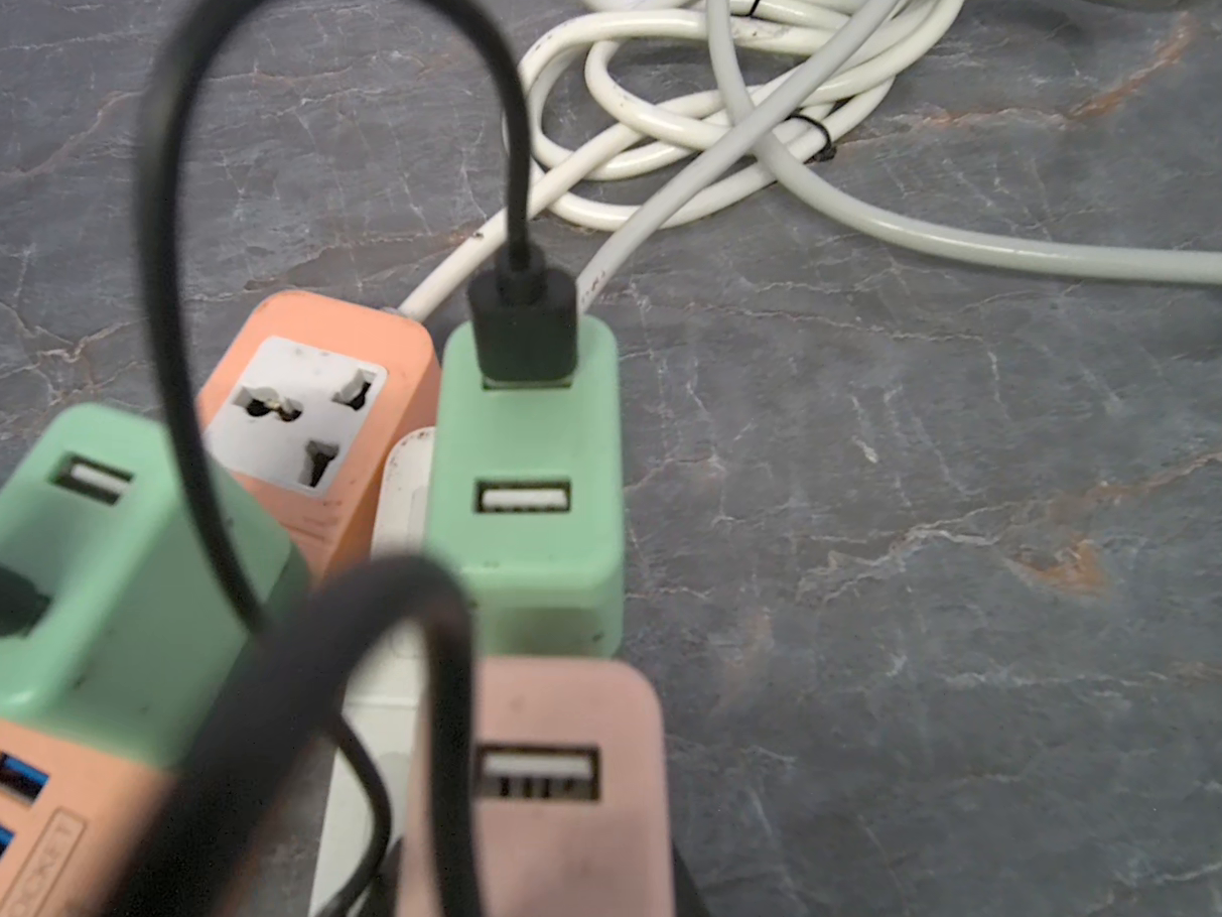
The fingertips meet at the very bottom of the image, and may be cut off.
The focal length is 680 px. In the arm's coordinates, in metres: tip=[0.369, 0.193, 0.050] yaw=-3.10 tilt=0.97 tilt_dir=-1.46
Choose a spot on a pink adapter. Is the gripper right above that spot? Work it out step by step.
Pink adapter: pixel (604, 903)
Going straight down, the gripper lands at: (546, 886)
Gap right in the image ≈ 0.011 m
Gap up in the image ≈ -0.002 m
Image right, in the arm's axes = (cos(yaw), sin(yaw)) = (cos(-3.10), sin(-3.10)) = (-0.999, -0.042)
Image up, in the arm's axes = (-sin(yaw), cos(yaw)) = (0.042, -0.999)
Move = gap right × image right + gap up × image up = 0.011 × (-0.999, -0.042) + (-0.002) × (0.042, -0.999) = (-0.011, 0.002) m
Target = tip + move = (0.369, 0.193) + (-0.011, 0.002) = (0.358, 0.195) m
Distance to move = √((-0.011)² + 0.002²) = 0.011 m
Lined up (within 0.02 m)? 0.011 < 0.02, so yes
